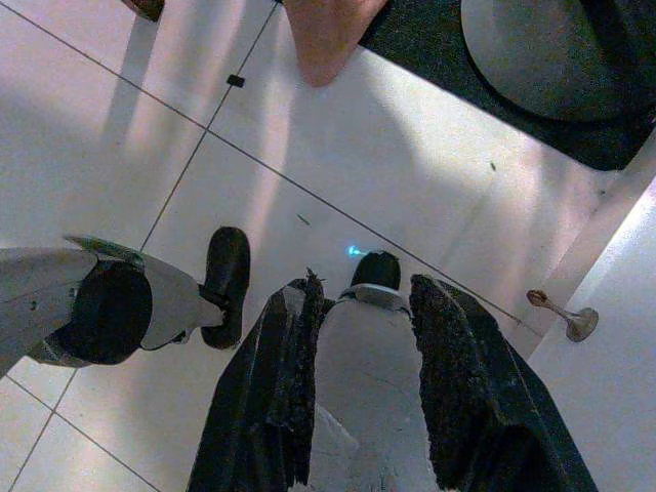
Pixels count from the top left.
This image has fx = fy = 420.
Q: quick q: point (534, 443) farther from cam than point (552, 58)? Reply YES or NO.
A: NO
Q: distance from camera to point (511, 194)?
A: 61.3cm
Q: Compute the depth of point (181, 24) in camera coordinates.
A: 71.5cm
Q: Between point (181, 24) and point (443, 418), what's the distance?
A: 80.0cm
